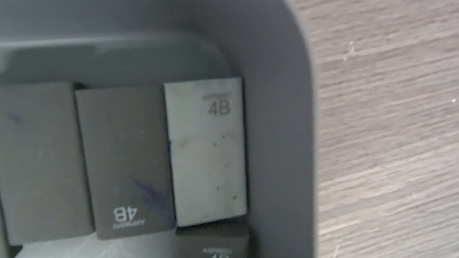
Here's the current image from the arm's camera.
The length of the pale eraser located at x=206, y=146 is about 4.4 cm.
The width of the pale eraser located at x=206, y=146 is 2.4 cm.
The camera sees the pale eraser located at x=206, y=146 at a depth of 8.5 cm.
